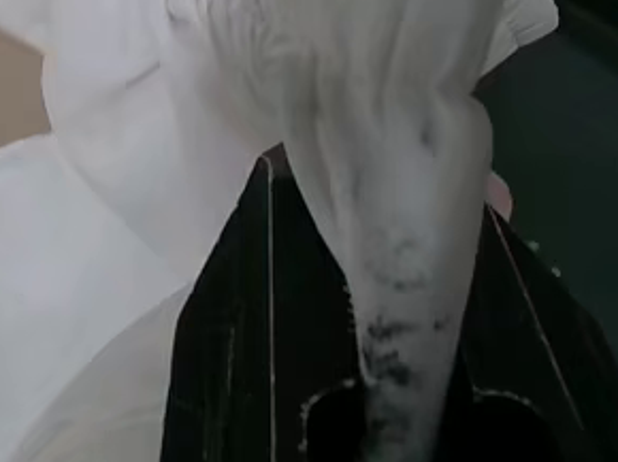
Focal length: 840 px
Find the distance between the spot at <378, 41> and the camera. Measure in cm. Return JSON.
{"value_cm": 6.5}
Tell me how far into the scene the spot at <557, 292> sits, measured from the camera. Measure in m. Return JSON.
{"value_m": 0.068}
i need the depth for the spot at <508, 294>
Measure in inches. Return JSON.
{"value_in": 2.6}
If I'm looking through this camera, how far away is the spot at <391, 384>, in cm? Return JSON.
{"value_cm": 6.4}
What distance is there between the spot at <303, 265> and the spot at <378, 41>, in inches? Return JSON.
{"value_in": 0.7}
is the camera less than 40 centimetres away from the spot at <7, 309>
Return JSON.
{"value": true}
